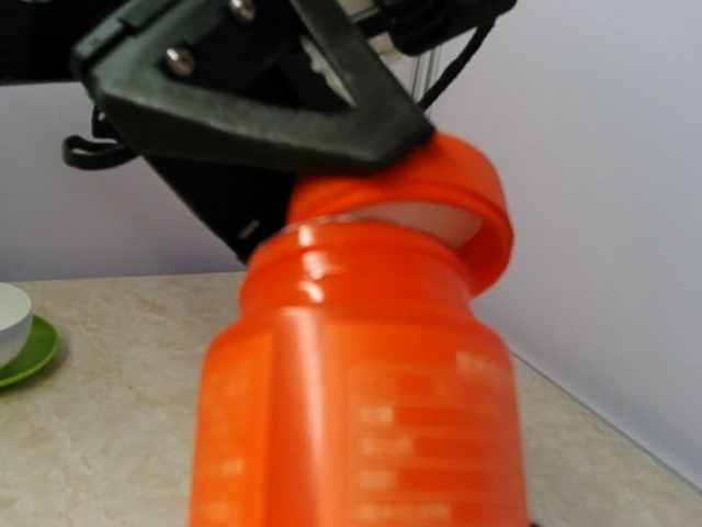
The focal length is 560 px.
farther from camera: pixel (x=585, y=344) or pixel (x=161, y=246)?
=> Pixel (x=161, y=246).
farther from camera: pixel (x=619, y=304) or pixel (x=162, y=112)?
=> Pixel (x=619, y=304).
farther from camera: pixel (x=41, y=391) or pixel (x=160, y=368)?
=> Pixel (x=160, y=368).
